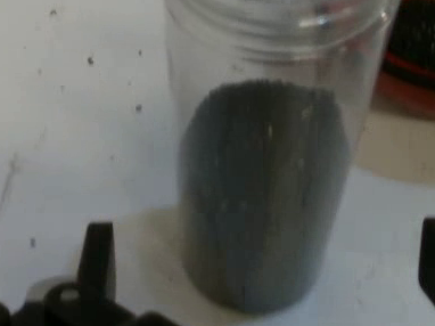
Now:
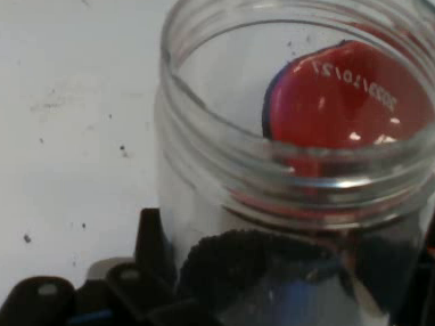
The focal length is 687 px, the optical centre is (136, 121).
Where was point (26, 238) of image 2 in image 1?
[90, 61]
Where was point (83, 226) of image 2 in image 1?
[139, 53]
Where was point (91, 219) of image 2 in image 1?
[145, 49]
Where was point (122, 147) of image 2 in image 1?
out of view
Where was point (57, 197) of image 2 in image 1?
[117, 29]
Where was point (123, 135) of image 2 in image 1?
out of view
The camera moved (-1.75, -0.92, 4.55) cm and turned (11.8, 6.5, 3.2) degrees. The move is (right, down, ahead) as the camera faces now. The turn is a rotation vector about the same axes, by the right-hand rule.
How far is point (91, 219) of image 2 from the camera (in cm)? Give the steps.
Same point in image 1: (145, 49)
Lens distortion: small
With the camera's turn undone = (145, 49) rotated by (-11.8, -6.5, -3.2) degrees = (67, 193)
Parallax in y = 193 - 219 = -26 px
Pixels from centre = 193 - 121 = 72 px
Depth = (focal length * move down - pixels from centre * move ahead) / parallax = (687 * (-0.92) - 72 * 4.55) / (-26) = (-632.04 - 327.6) / (-26) = -959.64 / (-26) = 36.9 cm
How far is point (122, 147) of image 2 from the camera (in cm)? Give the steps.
Same point in image 1: out of view, so can't triangulate
Depth by eye ~ 39.9 cm
